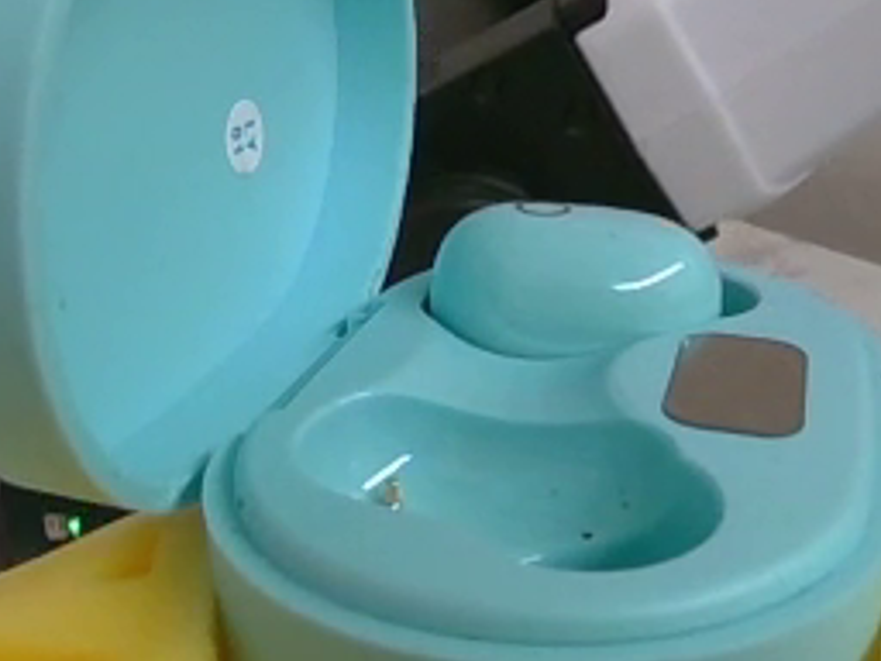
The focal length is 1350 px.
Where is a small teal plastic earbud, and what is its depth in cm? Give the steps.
Location: (531, 277)
Opposite edges: (431, 280), (720, 280)
Size in the image = 720 − 431 = 289 px
Real size ≈ 2.1 cm
Distance = focal length × real size / size in the image = 1350 × 2.1 / 289 = 9.8 cm
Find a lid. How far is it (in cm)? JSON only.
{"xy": [149, 139], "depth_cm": 9.0}
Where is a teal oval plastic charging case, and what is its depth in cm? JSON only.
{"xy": [555, 576], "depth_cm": 6.5}
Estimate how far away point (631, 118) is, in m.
0.245
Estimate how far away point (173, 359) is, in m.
0.091
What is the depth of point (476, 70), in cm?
23.9
